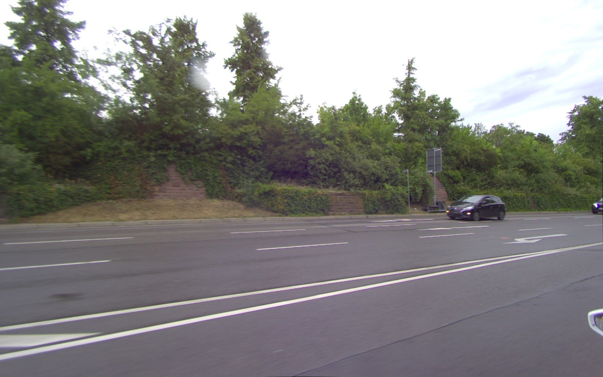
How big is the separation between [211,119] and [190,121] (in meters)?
1.17

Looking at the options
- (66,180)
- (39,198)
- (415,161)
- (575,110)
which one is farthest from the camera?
(575,110)

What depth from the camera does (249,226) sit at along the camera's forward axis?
12665mm

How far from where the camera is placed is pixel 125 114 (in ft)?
47.9

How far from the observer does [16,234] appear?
9.63 metres

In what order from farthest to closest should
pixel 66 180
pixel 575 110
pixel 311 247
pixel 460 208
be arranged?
pixel 575 110 → pixel 460 208 → pixel 66 180 → pixel 311 247

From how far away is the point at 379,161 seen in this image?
822 inches

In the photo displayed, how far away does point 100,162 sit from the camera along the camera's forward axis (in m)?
14.8

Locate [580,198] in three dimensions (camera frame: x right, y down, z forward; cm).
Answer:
(2766, 72, 3089)

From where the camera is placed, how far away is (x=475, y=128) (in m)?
31.0

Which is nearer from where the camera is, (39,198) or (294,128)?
(39,198)

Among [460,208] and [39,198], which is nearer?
[39,198]

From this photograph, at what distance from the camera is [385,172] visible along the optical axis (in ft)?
66.2

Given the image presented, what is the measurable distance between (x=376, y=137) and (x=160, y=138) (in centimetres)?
1462

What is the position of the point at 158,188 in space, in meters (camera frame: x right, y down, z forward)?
(-7.34, -0.12, 15.57)

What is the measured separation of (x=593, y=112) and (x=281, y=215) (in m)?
45.0

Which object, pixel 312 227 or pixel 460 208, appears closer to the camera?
pixel 312 227

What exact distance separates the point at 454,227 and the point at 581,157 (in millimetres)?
33364

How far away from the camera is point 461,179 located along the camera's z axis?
89.4ft

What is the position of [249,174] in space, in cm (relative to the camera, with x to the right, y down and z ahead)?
(-316, -92, 1803)

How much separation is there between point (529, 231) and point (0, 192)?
2049 centimetres

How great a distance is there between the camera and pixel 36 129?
13.1 metres

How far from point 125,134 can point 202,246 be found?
1032 cm
